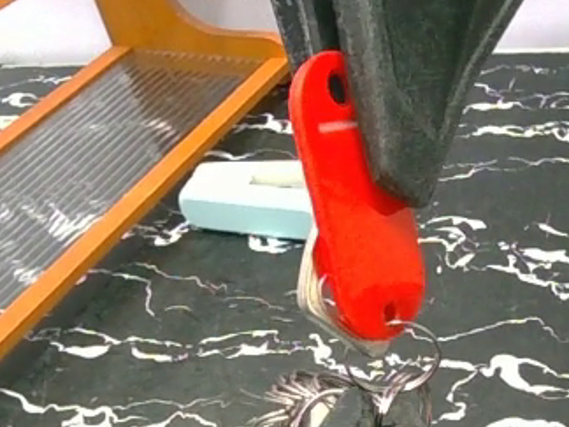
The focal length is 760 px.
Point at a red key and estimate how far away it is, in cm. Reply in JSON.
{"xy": [369, 264], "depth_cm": 12.6}
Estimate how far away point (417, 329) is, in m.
0.41
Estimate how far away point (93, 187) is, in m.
0.55
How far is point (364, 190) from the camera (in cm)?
12.6
